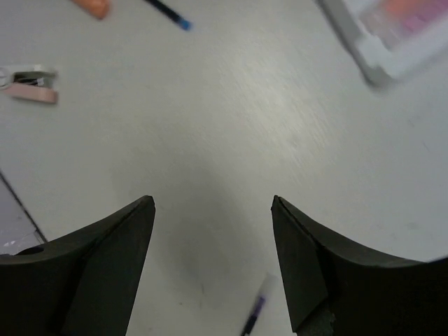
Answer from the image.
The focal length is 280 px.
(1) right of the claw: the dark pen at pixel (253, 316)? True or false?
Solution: True
